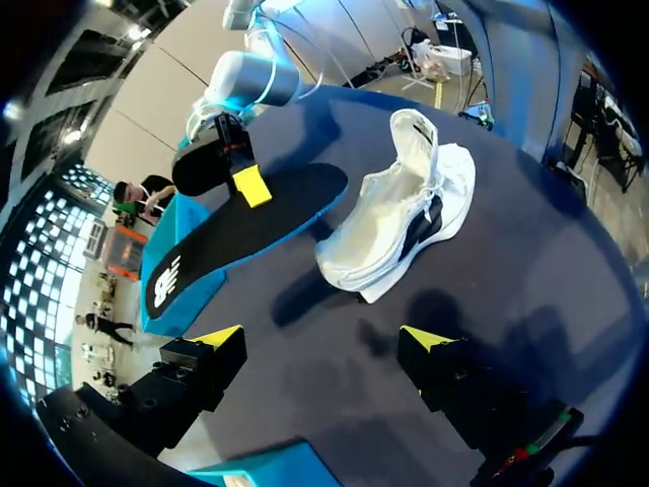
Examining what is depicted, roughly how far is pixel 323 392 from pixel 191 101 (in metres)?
2.400

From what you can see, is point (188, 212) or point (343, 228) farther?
point (188, 212)

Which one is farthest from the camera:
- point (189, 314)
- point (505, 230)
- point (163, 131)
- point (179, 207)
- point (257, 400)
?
point (163, 131)

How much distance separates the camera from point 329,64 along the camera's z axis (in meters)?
1.593

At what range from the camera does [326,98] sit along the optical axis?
1.956ft

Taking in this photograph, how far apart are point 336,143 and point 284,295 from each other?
0.366m

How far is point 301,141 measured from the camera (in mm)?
552

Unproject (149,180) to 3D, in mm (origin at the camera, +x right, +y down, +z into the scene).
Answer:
(-1642, -649, 1465)

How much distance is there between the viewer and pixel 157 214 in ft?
5.268

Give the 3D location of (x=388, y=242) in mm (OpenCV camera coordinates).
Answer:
(74, -6, 232)

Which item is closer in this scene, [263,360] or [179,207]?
[263,360]

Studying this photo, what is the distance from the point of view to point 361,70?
1777 millimetres

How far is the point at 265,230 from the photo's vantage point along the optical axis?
0.166 meters

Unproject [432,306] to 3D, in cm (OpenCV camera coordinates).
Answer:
(14.9, 7.9, 25.7)

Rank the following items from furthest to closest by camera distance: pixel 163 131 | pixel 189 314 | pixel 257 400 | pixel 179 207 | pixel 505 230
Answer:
pixel 163 131
pixel 179 207
pixel 189 314
pixel 257 400
pixel 505 230

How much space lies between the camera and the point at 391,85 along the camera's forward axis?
163.9 cm

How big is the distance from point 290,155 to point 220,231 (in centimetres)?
44.8

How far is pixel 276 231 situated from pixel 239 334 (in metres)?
0.091

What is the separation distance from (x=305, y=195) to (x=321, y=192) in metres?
0.015

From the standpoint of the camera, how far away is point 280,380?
32.5cm

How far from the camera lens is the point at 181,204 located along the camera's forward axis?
1.822ft

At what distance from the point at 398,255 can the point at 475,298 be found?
0.130m

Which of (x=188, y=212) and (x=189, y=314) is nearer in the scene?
(x=189, y=314)
